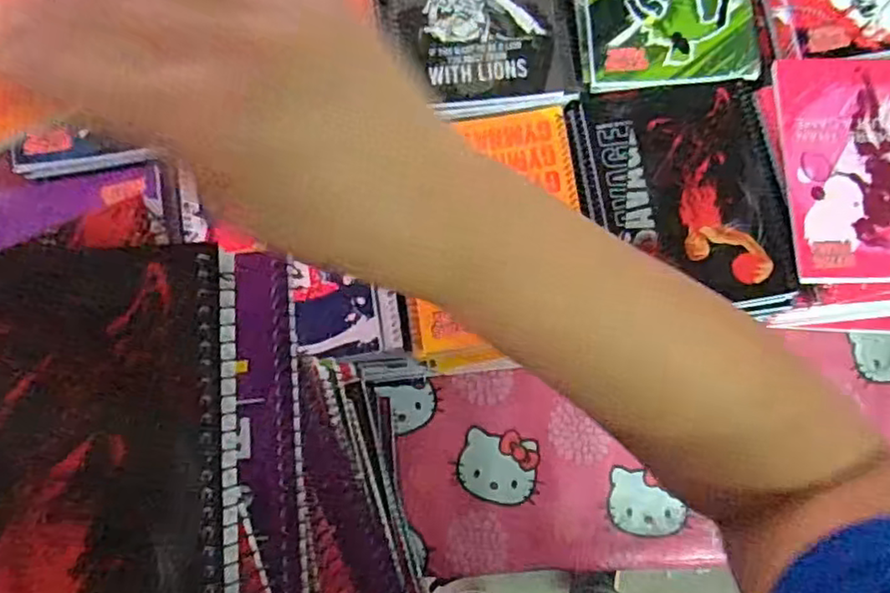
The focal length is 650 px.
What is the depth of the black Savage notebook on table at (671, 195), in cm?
55.7
